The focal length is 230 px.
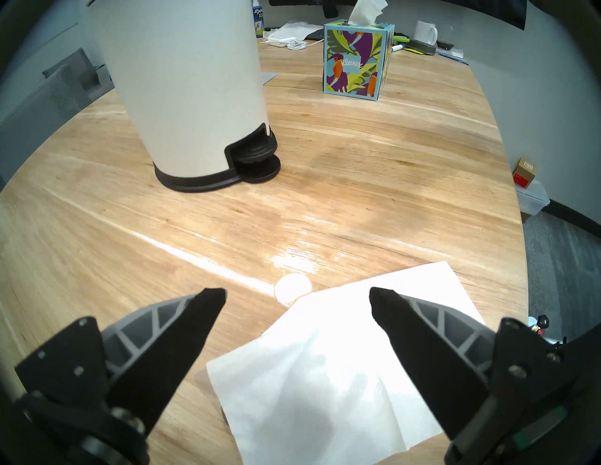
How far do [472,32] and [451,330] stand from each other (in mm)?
1311

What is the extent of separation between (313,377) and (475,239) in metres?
0.212

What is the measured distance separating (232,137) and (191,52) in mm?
95

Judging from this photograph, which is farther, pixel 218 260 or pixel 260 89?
pixel 260 89

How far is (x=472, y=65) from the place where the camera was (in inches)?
33.02

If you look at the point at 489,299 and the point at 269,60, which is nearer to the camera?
the point at 489,299

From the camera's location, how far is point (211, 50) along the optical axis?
0.180 m

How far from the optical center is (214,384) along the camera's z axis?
5.78 inches

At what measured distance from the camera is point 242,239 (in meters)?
0.235

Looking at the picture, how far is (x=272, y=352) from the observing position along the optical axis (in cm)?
16.2

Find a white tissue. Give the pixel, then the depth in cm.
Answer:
[325,373], 15.8 cm

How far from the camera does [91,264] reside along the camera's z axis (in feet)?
0.728

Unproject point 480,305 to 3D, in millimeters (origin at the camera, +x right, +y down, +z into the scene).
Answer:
(160, 66, 180)

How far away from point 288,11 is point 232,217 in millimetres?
1288

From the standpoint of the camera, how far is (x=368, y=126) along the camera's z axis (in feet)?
1.192

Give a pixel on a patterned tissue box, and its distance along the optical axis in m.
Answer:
[356,62], 0.382 m

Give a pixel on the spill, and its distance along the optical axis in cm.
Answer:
[292, 285], 20.2 cm

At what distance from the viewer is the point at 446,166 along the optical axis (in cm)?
29.5

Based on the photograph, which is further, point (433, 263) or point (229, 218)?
point (229, 218)

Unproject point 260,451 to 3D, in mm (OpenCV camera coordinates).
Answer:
(-26, 147, 127)
